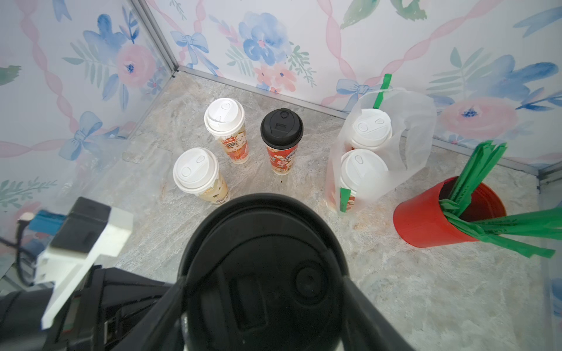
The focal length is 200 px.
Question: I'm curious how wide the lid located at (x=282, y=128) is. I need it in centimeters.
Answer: 8.6 centimeters

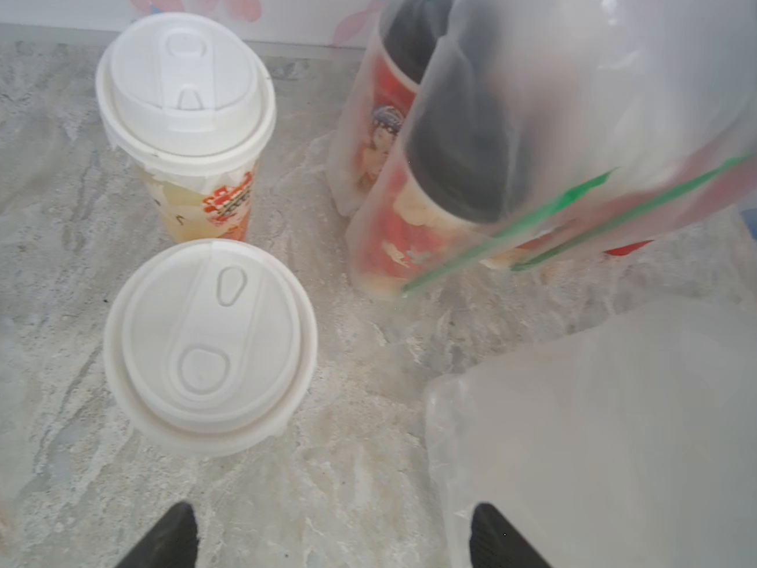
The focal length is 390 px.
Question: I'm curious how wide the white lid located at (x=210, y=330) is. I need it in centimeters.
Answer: 8.6 centimeters

